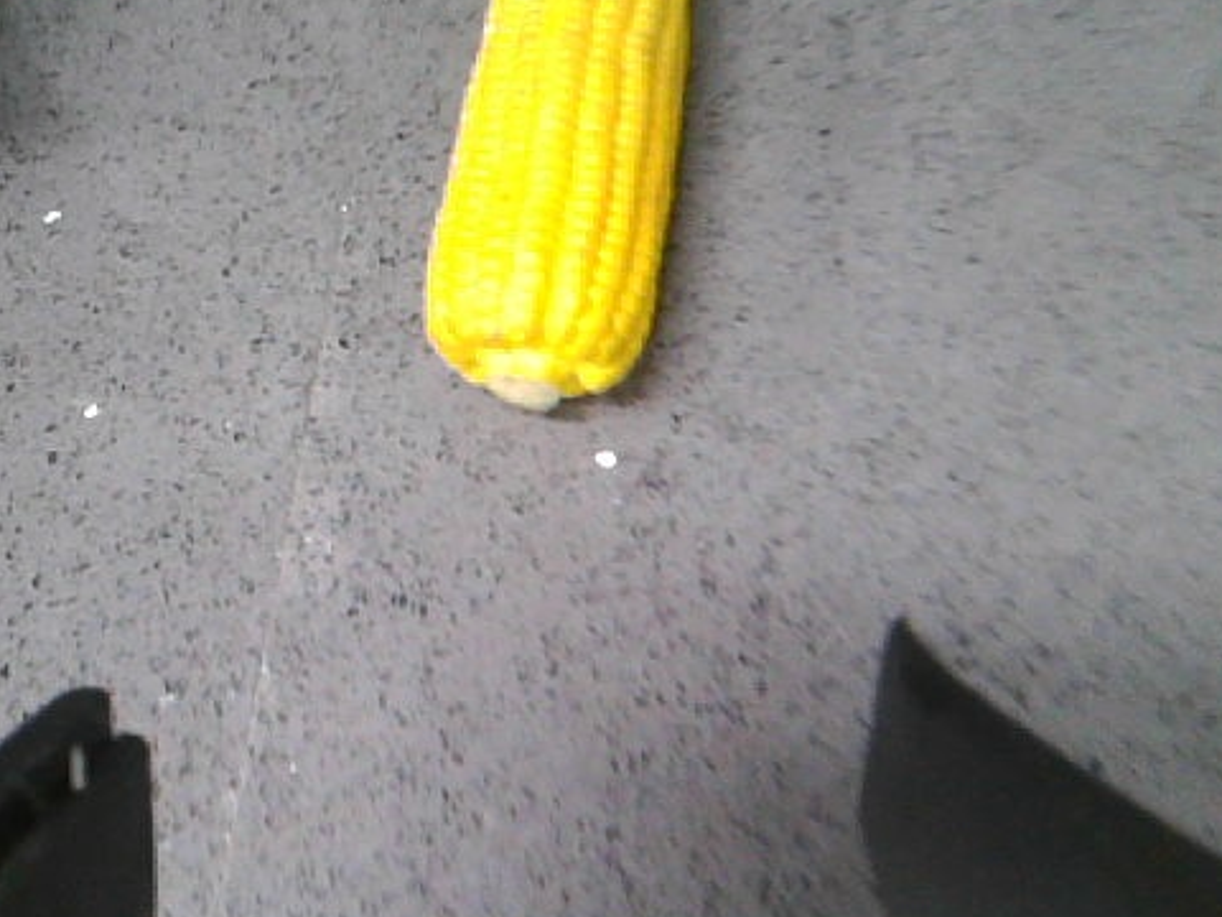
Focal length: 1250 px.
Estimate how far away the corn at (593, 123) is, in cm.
28.8
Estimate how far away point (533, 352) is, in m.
0.268
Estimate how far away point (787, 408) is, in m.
0.292
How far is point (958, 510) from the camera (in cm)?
27.8
